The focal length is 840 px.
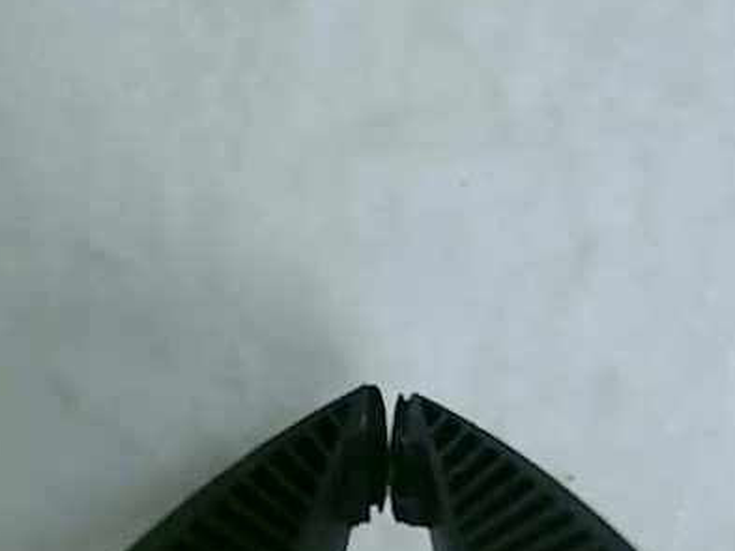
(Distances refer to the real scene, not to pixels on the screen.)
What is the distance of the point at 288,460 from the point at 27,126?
7.2 cm

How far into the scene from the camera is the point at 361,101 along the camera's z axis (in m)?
0.152

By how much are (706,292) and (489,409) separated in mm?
51

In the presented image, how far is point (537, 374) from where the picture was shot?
0.159 m

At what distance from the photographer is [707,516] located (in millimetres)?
167

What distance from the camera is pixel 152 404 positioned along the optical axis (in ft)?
0.484

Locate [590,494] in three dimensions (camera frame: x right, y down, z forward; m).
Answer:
(0.044, 0.043, 0.163)

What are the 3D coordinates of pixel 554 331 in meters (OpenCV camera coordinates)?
(0.036, 0.011, 0.160)

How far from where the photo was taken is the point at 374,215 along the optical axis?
0.503 ft

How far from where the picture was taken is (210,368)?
0.149 meters

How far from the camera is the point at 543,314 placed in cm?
15.9

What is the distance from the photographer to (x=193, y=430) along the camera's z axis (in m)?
0.149

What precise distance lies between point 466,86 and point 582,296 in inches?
1.79

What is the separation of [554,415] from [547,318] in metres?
0.019

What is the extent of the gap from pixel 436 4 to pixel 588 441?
0.088 meters

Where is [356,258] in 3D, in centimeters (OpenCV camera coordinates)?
(-0.2, -0.3, 15.3)

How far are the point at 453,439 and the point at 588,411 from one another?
0.054m

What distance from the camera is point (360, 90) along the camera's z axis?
6.00 inches
